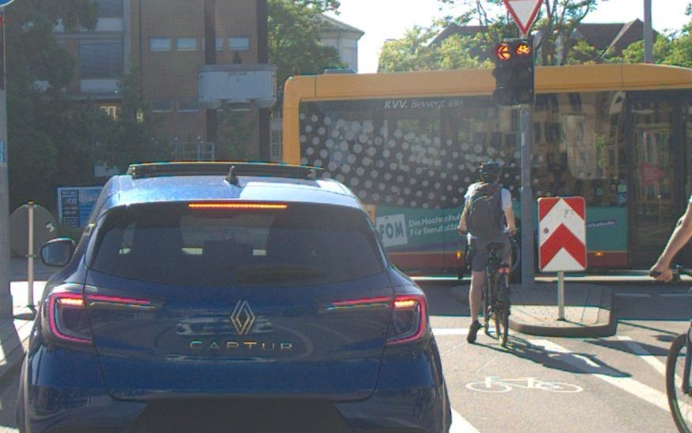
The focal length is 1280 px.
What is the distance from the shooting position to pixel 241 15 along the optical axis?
79.2 metres

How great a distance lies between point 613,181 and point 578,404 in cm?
1106

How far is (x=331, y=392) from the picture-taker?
192 inches

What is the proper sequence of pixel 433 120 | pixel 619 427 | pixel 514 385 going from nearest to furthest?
pixel 619 427 < pixel 514 385 < pixel 433 120

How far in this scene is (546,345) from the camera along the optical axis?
1269cm

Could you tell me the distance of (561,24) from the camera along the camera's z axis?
70726mm

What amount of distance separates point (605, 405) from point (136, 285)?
5196 mm

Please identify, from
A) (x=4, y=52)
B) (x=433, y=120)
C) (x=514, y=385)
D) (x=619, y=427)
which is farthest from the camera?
(x=4, y=52)

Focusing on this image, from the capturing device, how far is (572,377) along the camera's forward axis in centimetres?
1055

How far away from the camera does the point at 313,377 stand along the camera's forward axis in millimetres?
4879

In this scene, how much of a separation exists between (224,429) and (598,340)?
28.8ft

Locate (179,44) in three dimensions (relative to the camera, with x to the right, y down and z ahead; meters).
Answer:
(-10.36, -10.18, 78.87)

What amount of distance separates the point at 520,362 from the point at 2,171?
1725 inches

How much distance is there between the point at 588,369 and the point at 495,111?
1071cm

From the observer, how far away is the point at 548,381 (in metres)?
10.3

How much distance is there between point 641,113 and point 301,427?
49.5 feet

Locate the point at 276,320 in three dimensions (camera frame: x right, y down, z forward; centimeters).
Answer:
(-27, 38, 485)

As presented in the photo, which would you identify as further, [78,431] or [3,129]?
[3,129]

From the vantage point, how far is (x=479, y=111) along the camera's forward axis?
69.4 feet

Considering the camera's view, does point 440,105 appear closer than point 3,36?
Yes

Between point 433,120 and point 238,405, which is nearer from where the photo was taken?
point 238,405

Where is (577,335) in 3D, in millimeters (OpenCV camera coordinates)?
(2371, 1171, 13505)

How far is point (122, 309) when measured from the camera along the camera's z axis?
4.92m
